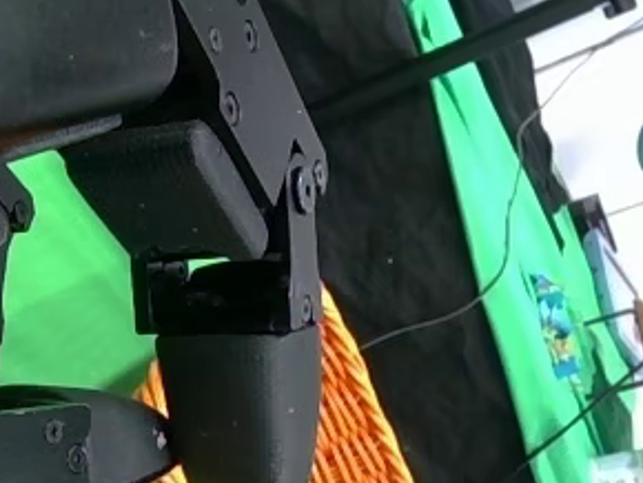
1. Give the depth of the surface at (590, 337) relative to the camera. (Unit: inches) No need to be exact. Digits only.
49
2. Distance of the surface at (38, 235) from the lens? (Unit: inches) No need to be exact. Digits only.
14
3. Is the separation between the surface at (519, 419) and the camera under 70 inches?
yes
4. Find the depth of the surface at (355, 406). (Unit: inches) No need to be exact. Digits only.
18
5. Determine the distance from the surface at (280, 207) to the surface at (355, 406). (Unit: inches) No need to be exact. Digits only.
13
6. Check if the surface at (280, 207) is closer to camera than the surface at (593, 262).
yes
